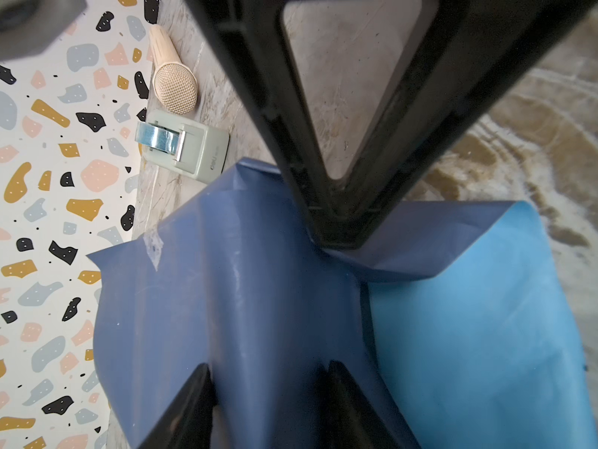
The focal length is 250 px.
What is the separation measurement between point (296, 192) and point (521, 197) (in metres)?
0.09

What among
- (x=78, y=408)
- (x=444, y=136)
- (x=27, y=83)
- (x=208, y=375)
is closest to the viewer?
(x=444, y=136)

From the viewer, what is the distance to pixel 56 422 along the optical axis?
0.41 metres

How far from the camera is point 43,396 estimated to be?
39.1 centimetres

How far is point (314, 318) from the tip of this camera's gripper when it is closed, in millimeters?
28

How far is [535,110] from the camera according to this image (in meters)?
0.10

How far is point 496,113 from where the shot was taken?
110 mm

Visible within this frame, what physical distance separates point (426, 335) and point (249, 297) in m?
0.08

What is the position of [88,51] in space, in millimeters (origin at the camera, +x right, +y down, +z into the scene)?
(-383, -292, 431)

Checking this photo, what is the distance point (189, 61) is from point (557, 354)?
420 millimetres

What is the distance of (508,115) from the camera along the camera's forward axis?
0.352ft

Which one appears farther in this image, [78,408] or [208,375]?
[78,408]

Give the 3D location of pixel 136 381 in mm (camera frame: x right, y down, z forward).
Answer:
(-99, 89, 139)

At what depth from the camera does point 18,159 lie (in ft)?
1.21

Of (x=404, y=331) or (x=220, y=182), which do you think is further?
(x=404, y=331)

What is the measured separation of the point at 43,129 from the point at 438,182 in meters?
0.58

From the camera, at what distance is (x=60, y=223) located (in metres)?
0.41

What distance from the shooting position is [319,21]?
0.18m

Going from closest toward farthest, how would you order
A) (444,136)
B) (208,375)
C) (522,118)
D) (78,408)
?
(444,136)
(208,375)
(522,118)
(78,408)

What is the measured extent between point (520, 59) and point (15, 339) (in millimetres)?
640

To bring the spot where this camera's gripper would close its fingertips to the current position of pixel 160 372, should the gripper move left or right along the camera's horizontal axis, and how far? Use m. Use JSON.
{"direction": "left", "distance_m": 0.062}

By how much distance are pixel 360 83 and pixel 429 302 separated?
0.12m

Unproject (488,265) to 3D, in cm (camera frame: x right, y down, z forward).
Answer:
(6.8, 1.4, 9.9)

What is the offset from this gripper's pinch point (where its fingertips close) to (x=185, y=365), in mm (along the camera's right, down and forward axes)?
(-39, 2, 12)

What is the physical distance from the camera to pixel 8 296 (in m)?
0.36

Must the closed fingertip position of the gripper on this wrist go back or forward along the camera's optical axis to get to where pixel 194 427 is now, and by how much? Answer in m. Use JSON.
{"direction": "back", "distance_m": 0.024}

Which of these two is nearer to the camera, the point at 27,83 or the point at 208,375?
the point at 208,375
